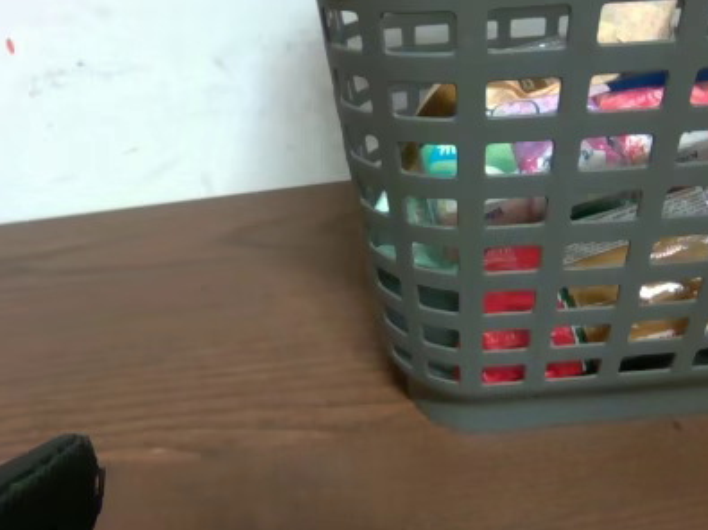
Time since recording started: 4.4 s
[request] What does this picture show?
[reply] A grey plastic basket filled with colourful packets stands on a brown wood-grain surface beside a white wall, with a dark gripper tip at the lower left.
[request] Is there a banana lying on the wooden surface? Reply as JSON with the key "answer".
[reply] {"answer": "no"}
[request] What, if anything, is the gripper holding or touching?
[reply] The gripper does not appear to be holding or touching anything.
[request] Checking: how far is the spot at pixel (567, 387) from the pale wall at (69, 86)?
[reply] That's roughly 50.4 cm.
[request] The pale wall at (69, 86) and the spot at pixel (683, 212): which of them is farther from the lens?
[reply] I'd go with the pale wall at (69, 86).
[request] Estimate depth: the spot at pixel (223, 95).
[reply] Approximately 56.2 cm.
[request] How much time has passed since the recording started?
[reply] 4.4 seconds
